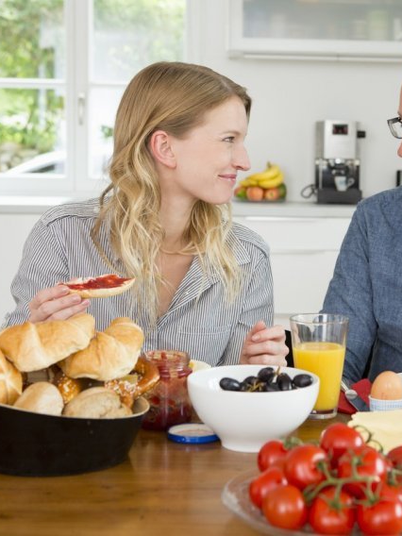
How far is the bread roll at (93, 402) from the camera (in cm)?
124.4
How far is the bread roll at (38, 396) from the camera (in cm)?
120.7
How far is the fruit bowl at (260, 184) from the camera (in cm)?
444.1
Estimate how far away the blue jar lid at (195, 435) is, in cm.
140.6
